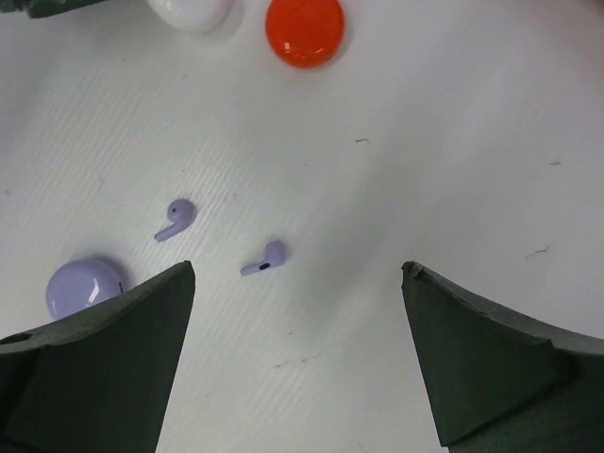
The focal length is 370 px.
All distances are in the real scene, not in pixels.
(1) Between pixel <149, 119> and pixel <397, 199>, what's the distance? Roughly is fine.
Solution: Somewhere around 17 cm.
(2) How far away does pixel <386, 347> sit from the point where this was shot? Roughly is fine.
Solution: Close to 25 cm.
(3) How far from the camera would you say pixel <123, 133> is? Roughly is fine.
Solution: Roughly 24 cm from the viewpoint.
